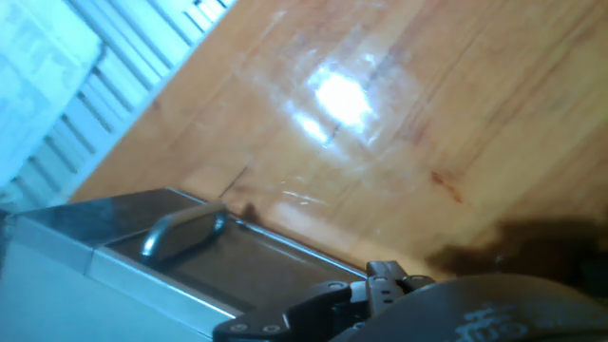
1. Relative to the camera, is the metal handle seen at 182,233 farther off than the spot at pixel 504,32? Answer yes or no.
No.
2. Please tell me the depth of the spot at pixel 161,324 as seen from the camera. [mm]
It's 341 mm away.
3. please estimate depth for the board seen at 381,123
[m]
I'd say 0.560 m.
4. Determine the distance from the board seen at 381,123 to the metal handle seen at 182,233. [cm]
Around 28.5 cm, point to point.
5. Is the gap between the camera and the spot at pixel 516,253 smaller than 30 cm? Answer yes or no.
No.
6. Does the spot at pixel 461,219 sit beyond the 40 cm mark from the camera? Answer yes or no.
Yes.
